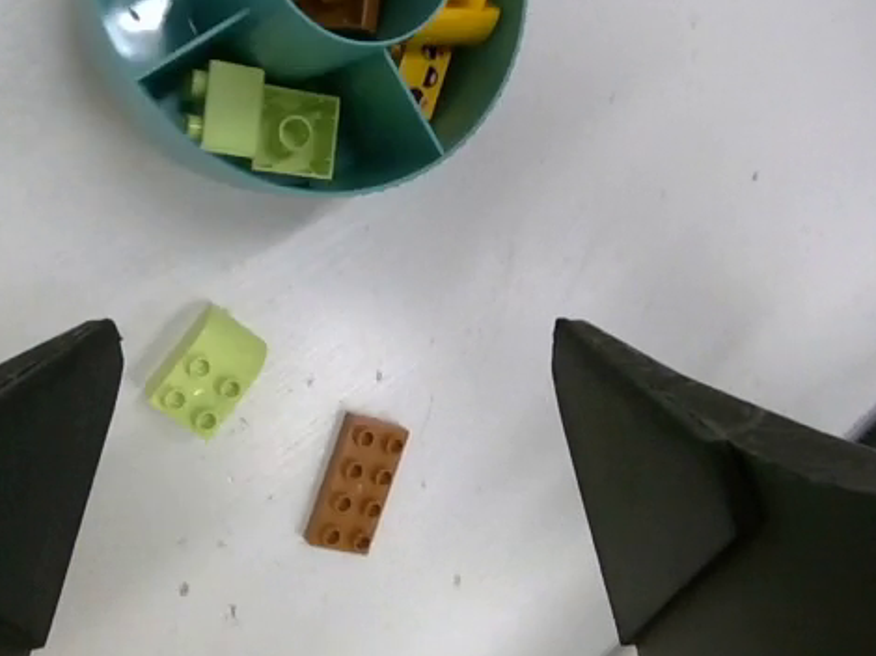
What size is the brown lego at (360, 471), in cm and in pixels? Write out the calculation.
Actual size ≈ 6.4 cm
Edges: (334, 548), (378, 419)
Apparent size = √((378 − 334)² + (548 − 419)²) = 136 px
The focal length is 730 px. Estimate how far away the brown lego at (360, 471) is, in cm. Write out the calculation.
Distance from the camera = focal length × actual size ÷ apparent size = 730 × 6.4 ÷ 136 = 34.4 cm
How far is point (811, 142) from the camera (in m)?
0.462
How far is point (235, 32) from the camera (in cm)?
23.9
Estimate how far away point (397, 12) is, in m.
0.247
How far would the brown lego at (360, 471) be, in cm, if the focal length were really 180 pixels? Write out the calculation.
Distance from the camera = focal length × actual size ÷ apparent size = 180 × 6.4 ÷ 136 = 8.5 cm
